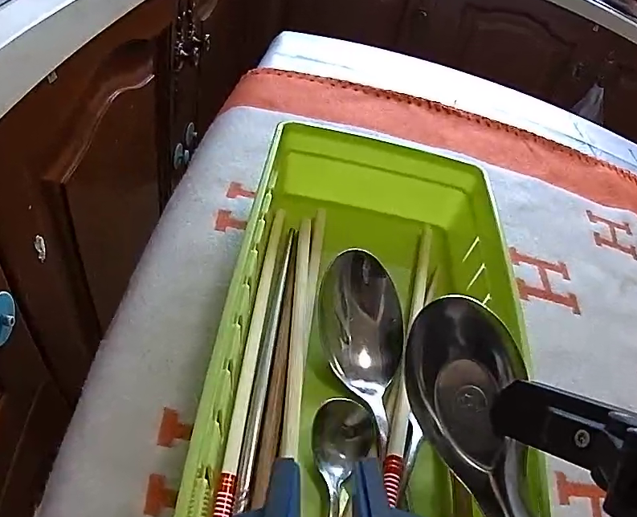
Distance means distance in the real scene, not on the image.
distance the point at (328, 167) to the point at (342, 179):
1.1 centimeters
viewer distance to the point at (328, 167):
27.9 centimeters
camera range to the point at (622, 2):
95.1 centimeters
the point at (118, 399) to the point at (423, 32) dist:
94.3 centimeters
the point at (118, 399) distance from viewpoint:
18.4 centimeters
the point at (423, 32) distance to camera:
91.4 centimeters
